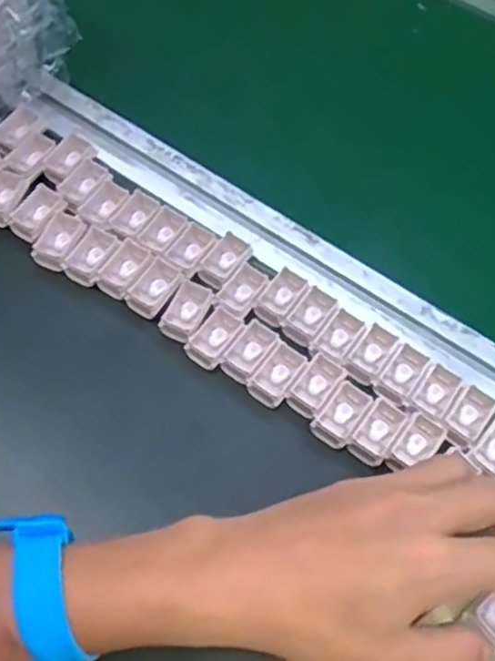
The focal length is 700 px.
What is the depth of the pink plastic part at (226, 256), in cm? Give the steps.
Edges: (202, 280), (242, 240)
Physical span ≈ 3.6 cm
Span in pixels = √((242 - 202)² + (280 - 240)²) = 57 px
Distance from the camera = focal length × physical span / span in pixels = 700 × 3.6 / 57 = 44.2 cm
